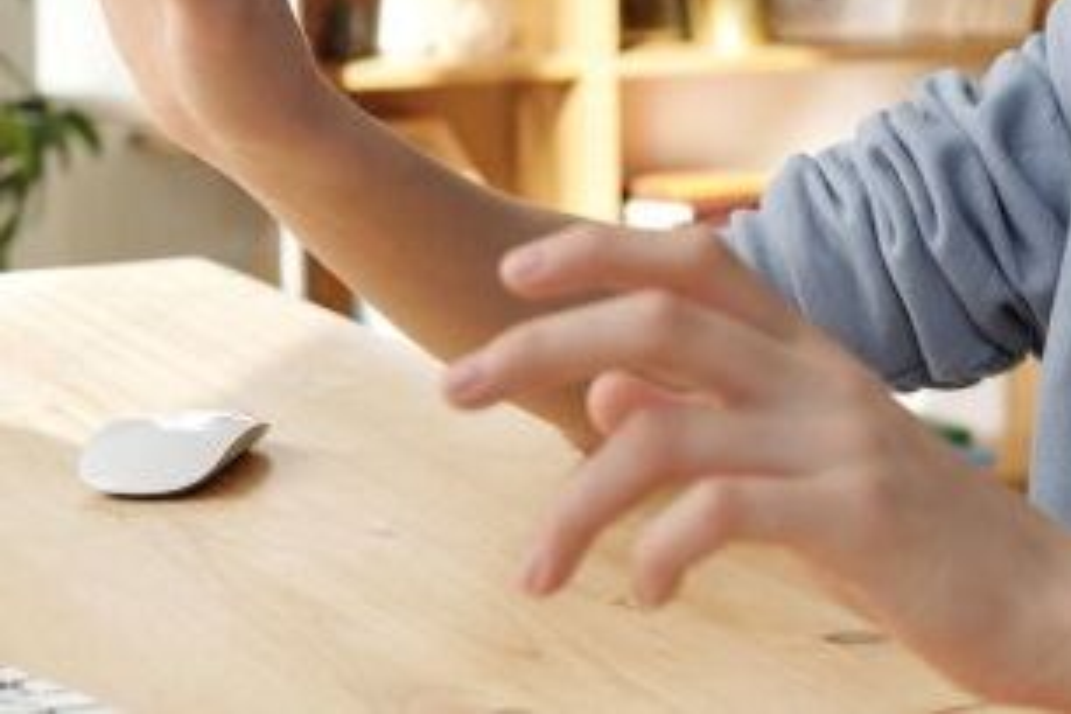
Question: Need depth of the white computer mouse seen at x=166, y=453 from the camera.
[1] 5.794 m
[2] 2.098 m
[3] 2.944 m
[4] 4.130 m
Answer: 2

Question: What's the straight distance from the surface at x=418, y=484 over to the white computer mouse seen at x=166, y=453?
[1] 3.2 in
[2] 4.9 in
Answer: 2

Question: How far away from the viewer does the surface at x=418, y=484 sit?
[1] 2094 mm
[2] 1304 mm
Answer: 1

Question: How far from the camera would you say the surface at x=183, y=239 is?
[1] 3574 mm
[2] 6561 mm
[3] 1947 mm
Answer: 1

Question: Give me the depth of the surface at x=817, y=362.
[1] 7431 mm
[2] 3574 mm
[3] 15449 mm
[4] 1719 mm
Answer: 4

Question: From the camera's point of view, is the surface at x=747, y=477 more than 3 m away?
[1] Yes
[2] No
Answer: 2

